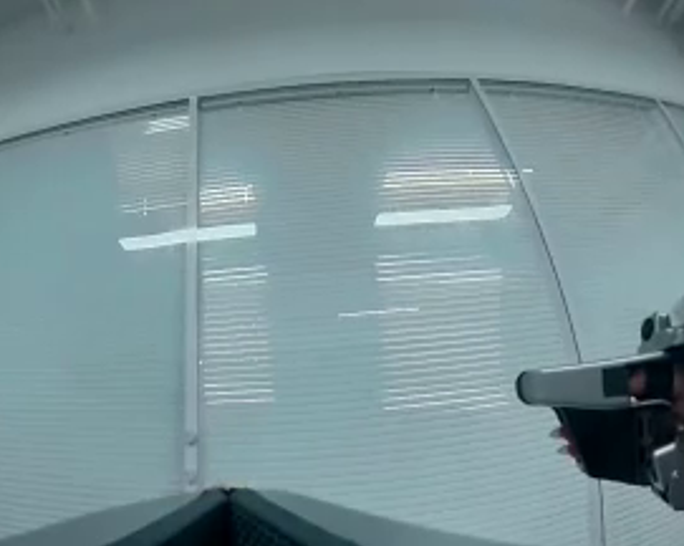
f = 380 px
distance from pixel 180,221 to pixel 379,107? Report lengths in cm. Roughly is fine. 84
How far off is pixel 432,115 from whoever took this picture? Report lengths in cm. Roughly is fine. 143
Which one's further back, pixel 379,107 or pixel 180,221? pixel 379,107
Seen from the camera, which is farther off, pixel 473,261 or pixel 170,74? pixel 170,74
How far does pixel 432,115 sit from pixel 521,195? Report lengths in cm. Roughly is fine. 43
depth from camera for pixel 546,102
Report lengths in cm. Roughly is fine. 154
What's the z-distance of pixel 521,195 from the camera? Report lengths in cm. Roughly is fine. 131
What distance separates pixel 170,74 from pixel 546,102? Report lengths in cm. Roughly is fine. 154
